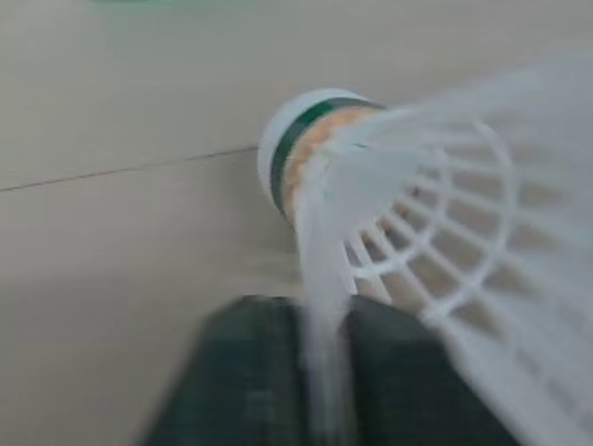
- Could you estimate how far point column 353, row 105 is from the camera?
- Around 13.8cm.
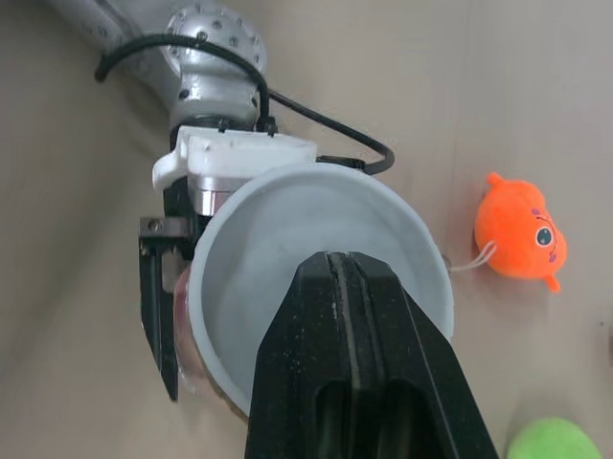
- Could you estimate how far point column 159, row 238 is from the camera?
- Around 17.0cm.
